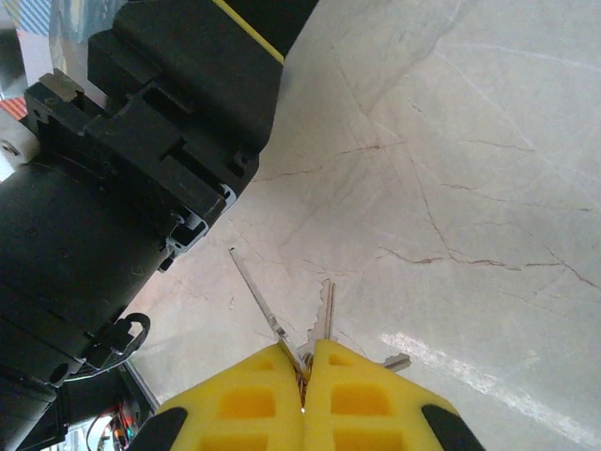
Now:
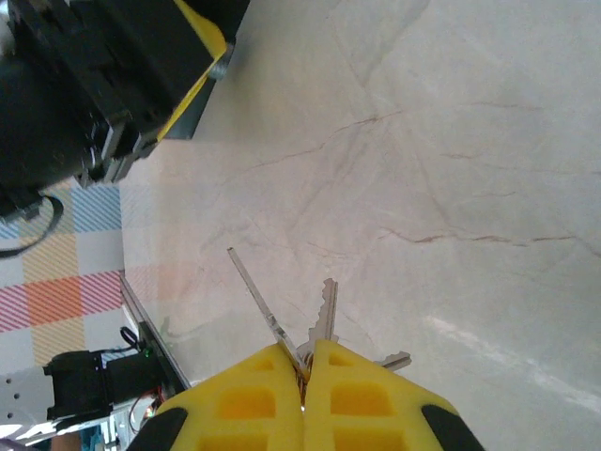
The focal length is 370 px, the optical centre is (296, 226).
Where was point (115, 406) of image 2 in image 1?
[70, 426]
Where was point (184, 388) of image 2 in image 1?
[150, 402]
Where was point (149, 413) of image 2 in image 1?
[107, 432]
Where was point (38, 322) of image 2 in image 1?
out of view
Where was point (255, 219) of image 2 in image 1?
[244, 233]
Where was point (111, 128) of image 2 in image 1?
moved
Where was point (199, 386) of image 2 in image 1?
on the gripper
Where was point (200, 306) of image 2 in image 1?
[174, 319]
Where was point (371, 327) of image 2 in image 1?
[366, 342]
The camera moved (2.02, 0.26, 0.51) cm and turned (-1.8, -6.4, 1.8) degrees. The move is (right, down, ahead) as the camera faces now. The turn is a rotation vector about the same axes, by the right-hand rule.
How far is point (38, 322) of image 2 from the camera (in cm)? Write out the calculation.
Same point in image 1: out of view, so can't triangulate
Depth by eye: about 69.9 cm
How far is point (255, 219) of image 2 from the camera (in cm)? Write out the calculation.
Same point in image 1: (244, 233)
Lens distortion: small
Without the rotation = (244, 233) rotated by (1.8, 6.4, -1.8) degrees = (286, 222)
Disparity in x = 286 - 255 = 31 px
Pixels from centre = 286 - 296 = -10 px
Depth = (focal length * move right - pixels from centre * move ahead) / disparity = (370 * 2.02 - (-10) * 0.51) / 31 = (747.4 - (-5.1)) / 31 = 752.5 / 31 = 24.3 cm
